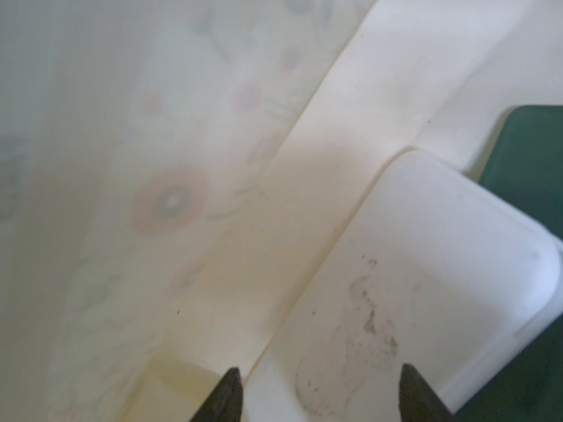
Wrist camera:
How far are the spot at (392, 372) and the spot at (239, 417) from each other? [meters] Number only.
0.10

Checking: how far is the spot at (555, 160) from my camera right now? [meters] Number only.
0.12

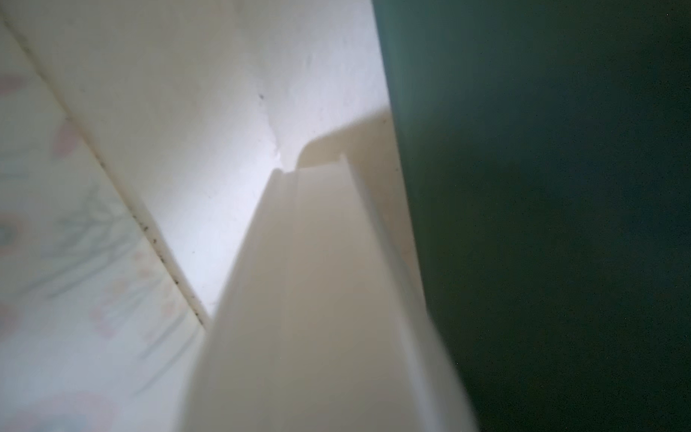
How far are the spot at (250, 414) and the spot at (413, 407) from each other? [meters] Number only.
0.04

Checking: how far is the spot at (455, 413) from my camera right now? [meters] Number only.
0.07

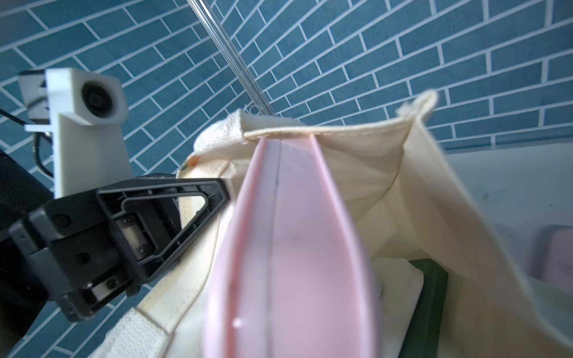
How far are the spot at (88, 124) and the spot at (101, 302) from each other? [meters] Number only.
0.11

Checking: how far is the spot at (67, 184) from my camera right now? [meters] Number only.
0.14

